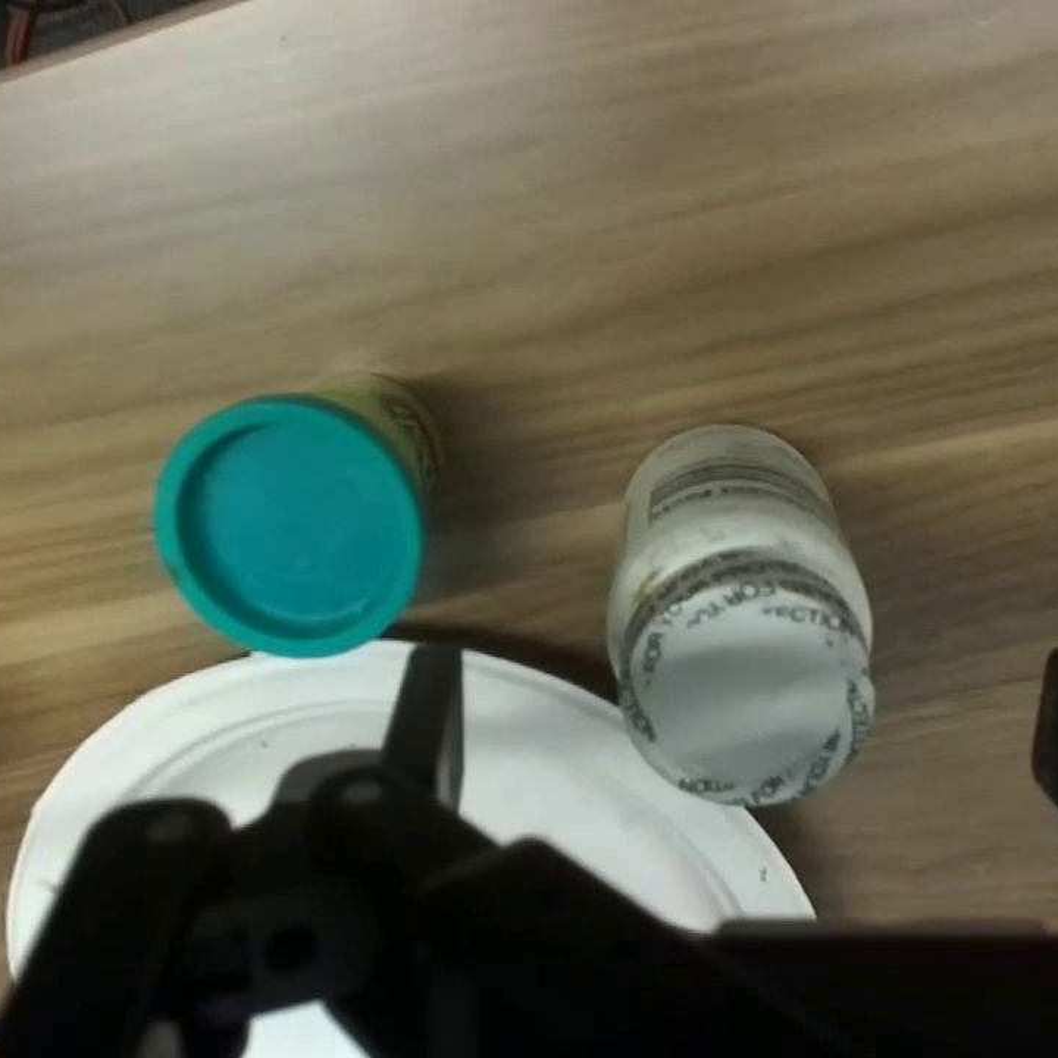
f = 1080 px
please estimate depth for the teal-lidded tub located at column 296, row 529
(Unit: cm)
20.1 cm

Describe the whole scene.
A wood-grain surface holds a small tub with a teal lid and a white bottle with a printed seal over its top. A white plate lies near them, partly hidden by dark gripper parts in the foreground. Some dark clutter is visible past the surface's edge in the top left corner.

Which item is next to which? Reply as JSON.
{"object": "white bottle", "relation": "next to", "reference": "teal-lidded tub"}

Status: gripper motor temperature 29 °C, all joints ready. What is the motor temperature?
29 °C

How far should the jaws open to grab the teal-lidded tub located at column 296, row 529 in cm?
5.1 cm

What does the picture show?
A black gripper over a wooden surface with a white plate, a tub with a teal lid and a white bottle with a printed seal.

